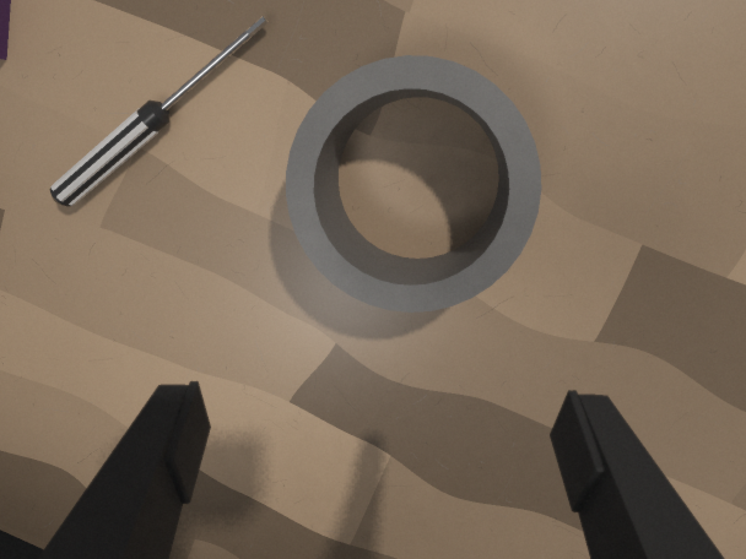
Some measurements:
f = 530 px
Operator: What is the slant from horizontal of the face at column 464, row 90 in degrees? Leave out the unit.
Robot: 0
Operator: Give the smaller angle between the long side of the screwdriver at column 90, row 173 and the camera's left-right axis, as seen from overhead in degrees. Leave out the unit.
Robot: 35
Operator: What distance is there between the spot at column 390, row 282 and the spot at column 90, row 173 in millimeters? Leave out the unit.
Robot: 162
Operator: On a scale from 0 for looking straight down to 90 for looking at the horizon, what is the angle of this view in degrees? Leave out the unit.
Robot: 17
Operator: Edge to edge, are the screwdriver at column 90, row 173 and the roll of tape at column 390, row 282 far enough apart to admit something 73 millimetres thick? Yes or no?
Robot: no
